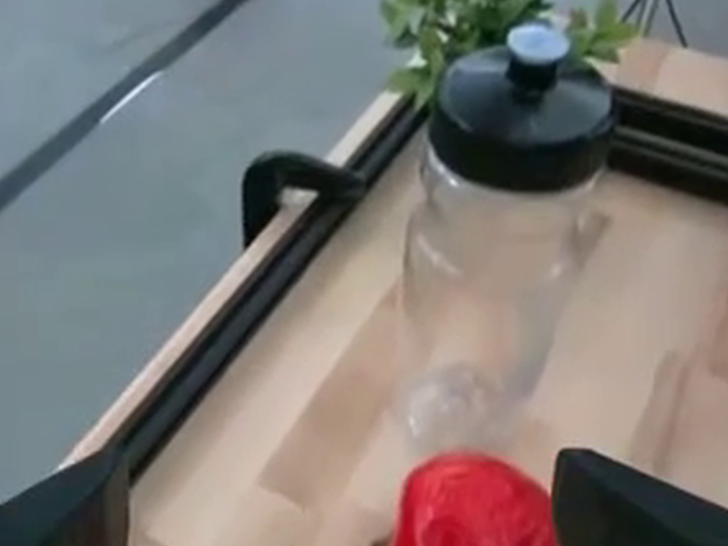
Quick one: how much further out is the point at column 467, row 119 than the point at column 588, row 457?
(a) 20.3 centimeters (b) 29.4 centimeters (c) 14.0 centimeters (d) 9.7 centimeters
=> a
I want to know how far the point at column 570, row 516 is from the camera.
(a) 6.1 centimeters (b) 2.1 centimeters (c) 10.4 centimeters (d) 3.6 centimeters
=> c
Estimate how far the point at column 375, row 42 lies from the point at column 547, row 78 in the physical scene.
(a) 90.8 centimeters (b) 215.2 centimeters (c) 331.2 centimeters (d) 139.8 centimeters
=> b
Between the point at column 570, row 516 and the point at column 32, row 216, what's the distance?
(a) 189.6 centimeters (b) 286.3 centimeters
=> a
Which sits in front relative to the camera, the point at column 547, row 78 or the point at column 375, row 42?
(a) the point at column 547, row 78 (b) the point at column 375, row 42
=> a
In this picture, how far from the camera is the point at column 221, row 52?
(a) 232.1 centimeters (b) 489.1 centimeters
=> a
I'd like the distance from the camera to the point at column 32, row 216.
(a) 99.9 centimeters (b) 333.6 centimeters (c) 182.5 centimeters (d) 54.6 centimeters
=> c
Give the 3D distance separating the point at column 467, row 119 and the point at column 221, row 52.
(a) 436.6 centimeters (b) 213.3 centimeters
=> b
